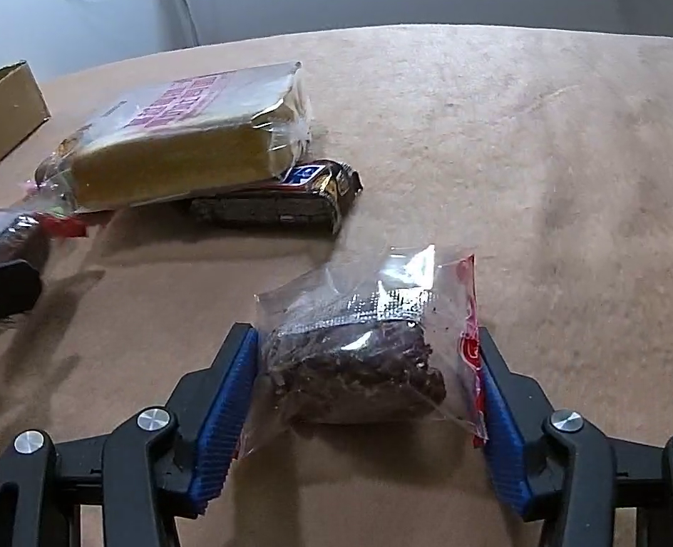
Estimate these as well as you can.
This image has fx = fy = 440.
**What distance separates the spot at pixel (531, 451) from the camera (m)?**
about 0.071 m

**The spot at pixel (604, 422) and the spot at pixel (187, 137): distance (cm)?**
about 17.5 cm

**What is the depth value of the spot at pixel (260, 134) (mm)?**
about 157 mm

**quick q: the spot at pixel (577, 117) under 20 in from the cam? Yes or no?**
yes

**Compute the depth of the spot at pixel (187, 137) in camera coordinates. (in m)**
about 0.160 m

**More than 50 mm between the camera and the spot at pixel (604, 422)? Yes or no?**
yes

